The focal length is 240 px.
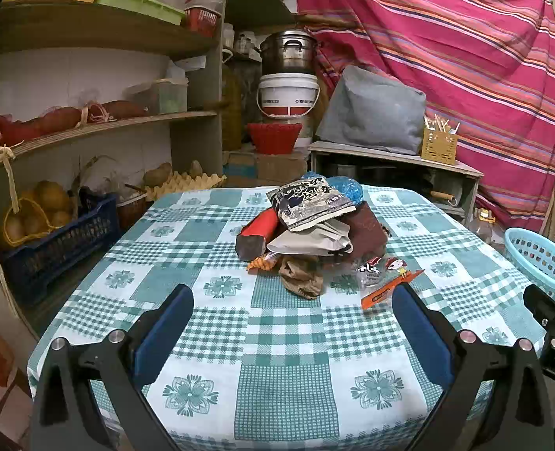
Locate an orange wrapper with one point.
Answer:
(390, 289)

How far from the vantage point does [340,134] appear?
1059 mm

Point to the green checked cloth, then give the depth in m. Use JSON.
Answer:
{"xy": [284, 345], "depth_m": 0.213}

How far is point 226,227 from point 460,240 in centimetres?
45.1

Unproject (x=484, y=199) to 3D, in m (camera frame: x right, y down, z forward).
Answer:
(1.243, -0.144, 1.062)

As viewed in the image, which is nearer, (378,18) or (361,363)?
(361,363)

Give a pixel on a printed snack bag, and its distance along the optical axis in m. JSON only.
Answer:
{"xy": [309, 202], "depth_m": 0.318}

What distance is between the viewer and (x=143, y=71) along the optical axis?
669 millimetres

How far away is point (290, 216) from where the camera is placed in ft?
0.988

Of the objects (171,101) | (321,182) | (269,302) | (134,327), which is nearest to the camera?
(134,327)

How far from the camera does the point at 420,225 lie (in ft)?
1.430

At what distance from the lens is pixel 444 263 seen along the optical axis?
12.23 inches

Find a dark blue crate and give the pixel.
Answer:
(56, 243)

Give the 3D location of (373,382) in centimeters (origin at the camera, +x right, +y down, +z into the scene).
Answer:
(8.1, 13.7, 16.6)

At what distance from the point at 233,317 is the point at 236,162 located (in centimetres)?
78.5

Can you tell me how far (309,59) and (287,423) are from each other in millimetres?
1258

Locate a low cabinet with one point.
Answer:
(393, 165)

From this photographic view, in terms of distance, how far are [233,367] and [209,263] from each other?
0.174 m

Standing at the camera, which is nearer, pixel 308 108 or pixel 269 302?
pixel 269 302

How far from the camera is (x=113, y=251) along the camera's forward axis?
1.156ft

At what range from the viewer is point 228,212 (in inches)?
20.00

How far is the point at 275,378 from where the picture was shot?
0.179 metres

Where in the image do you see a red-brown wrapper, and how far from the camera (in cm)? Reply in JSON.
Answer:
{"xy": [258, 233], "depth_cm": 30.6}
